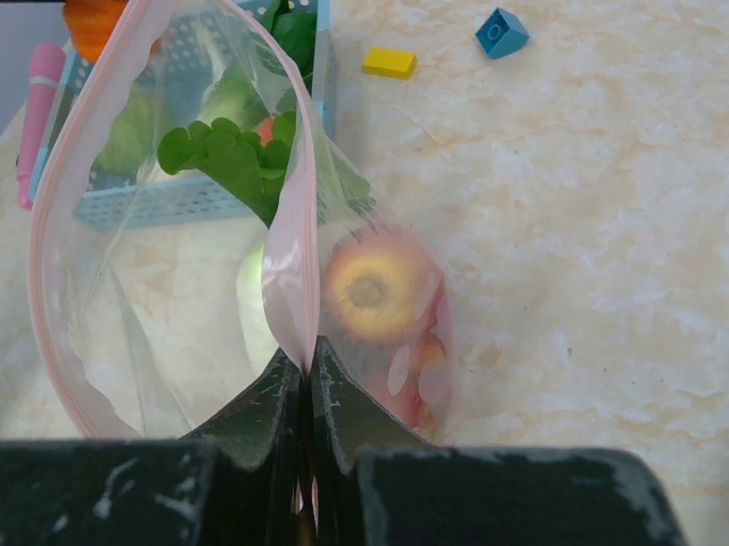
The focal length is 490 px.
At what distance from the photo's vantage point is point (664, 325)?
1.227 feet

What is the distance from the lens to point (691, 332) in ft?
1.210

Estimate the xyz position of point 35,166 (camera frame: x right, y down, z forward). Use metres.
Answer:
(-0.381, -0.124, 0.537)

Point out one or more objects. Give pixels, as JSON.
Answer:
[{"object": "red-yellow fruit", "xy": [375, 284]}]

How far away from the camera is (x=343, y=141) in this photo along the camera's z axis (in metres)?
0.495

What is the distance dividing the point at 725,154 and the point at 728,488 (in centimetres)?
25.1

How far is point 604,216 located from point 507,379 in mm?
155

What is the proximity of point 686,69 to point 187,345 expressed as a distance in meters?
0.504

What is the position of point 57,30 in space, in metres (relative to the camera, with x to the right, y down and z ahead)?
(-0.459, -0.364, 0.695)

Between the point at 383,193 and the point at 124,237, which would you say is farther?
the point at 124,237

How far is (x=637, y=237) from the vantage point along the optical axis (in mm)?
402

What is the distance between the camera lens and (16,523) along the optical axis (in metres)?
0.028

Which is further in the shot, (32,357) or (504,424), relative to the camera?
(32,357)

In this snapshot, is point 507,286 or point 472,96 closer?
point 507,286

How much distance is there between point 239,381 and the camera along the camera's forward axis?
42.3 centimetres

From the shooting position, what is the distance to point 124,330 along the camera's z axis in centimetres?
46.1

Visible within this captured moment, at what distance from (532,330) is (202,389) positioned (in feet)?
0.926

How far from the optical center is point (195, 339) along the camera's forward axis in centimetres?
44.7
